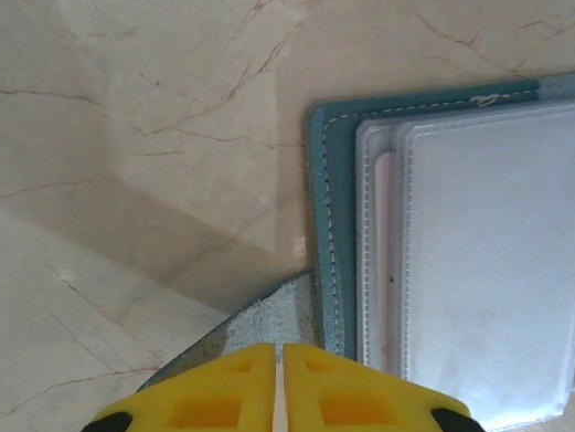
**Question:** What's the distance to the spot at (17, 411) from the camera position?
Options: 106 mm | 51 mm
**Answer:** 106 mm

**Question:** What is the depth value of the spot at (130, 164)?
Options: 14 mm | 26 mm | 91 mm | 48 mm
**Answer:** 91 mm

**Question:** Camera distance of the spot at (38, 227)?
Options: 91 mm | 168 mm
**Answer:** 91 mm

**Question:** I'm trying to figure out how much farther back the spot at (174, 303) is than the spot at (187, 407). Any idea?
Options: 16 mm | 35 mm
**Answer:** 35 mm

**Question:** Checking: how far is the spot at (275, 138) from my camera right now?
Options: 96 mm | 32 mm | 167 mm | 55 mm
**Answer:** 96 mm

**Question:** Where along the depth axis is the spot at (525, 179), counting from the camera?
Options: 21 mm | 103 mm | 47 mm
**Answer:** 103 mm

